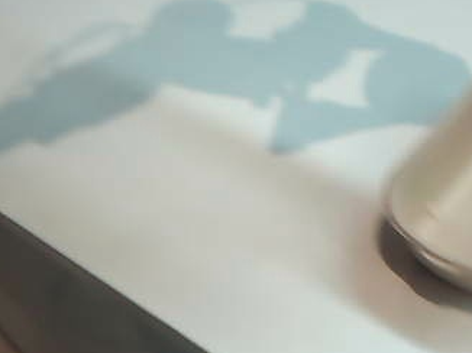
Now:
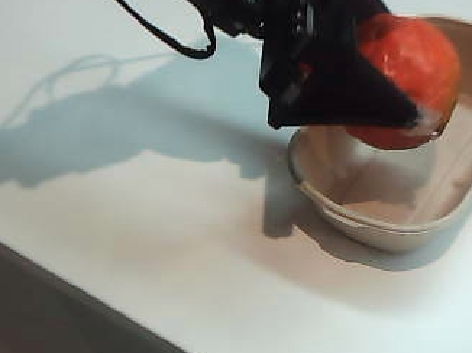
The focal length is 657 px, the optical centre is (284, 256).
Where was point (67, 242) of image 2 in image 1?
[150, 266]
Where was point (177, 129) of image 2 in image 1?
[266, 157]
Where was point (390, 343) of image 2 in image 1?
out of view
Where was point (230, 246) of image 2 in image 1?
[315, 281]
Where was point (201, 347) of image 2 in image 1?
out of view
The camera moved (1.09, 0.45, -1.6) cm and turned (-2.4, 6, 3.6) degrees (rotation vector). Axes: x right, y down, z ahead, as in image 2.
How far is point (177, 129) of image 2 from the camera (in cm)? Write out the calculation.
Same point in image 1: (266, 157)
Lens distortion: small
With the camera's turn undone = (266, 157) rotated by (2.4, -6, -3.6) degrees = (189, 131)
Shift in x = 189 − 177 = 12 px
Pixels from centre = 189 − 284 = -95 px
Depth = (focal length × move right − pixels from centre × move ahead) ÷ shift = (657 × 1.09 − (-95) × (-1.6)) ÷ 12 = (716.13 − 152) ÷ 12 = 564.13 ÷ 12 = 47.0 cm
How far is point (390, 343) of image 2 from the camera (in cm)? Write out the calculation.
Same point in image 1: out of view, so can't triangulate
Depth ≈ 37.3 cm
